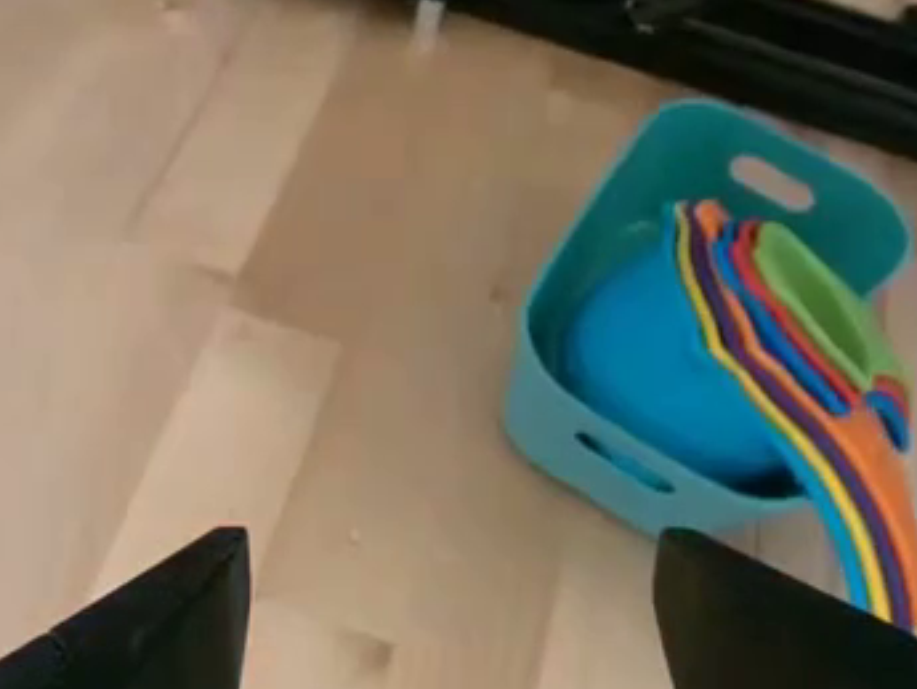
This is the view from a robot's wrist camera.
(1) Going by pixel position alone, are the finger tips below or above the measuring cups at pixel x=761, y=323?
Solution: In the shot, the finger tips are below the measuring cups at pixel x=761, y=323.
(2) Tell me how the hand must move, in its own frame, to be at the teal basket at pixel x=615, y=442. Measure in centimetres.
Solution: Move 6.5 centimeters to the right, 4.5 centimeters down and 15.1 centimeters forward.
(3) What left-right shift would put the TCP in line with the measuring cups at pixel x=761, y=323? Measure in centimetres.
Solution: I'd say 10.6 centimeters to the right.
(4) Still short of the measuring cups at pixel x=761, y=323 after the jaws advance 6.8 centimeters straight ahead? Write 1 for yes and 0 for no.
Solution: 1
